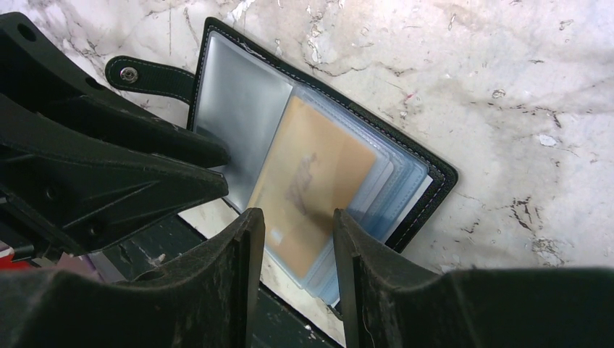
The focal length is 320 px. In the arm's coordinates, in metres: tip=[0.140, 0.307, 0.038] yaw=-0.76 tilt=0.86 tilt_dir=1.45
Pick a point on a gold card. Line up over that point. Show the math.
Gold card: pixel (318, 162)
Where the gripper would land: (318, 205)
Error right in the image: about 0.001 m
Error up in the image: about 0.023 m
Image right, in the arm's axes = (cos(yaw), sin(yaw)) = (cos(-0.76), sin(-0.76)) = (0.725, -0.689)
Image up, in the arm's axes = (-sin(yaw), cos(yaw)) = (0.689, 0.725)
Move = error right * image right + error up * image up = 0.001 * (0.725, -0.689) + 0.023 * (0.689, 0.725) = (0.017, 0.016) m
Target = tip + move = (0.140, 0.307) + (0.017, 0.016) = (0.157, 0.323) m
Distance to move = sqrt(0.017^2 + 0.016^2) = 0.023 m
Lined up already (within 0.02 m)? 0.023 >= 0.02, so no
